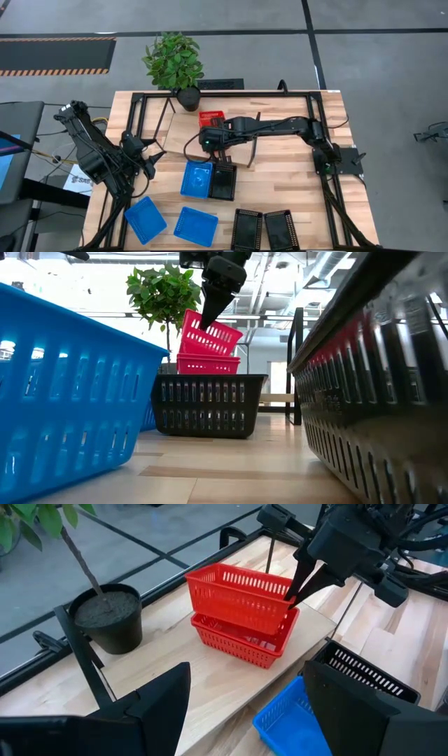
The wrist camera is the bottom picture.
Q: How far ahead of the fingertips is the tilted red basket at (242, 598), measured along the gripper's pointing direction (cm)? Format: JSON
A: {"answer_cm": 22.0}
Q: Is the tilted red basket at (242, 598) on the gripper's line, within 3 cm? Format: JSON
A: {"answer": true}
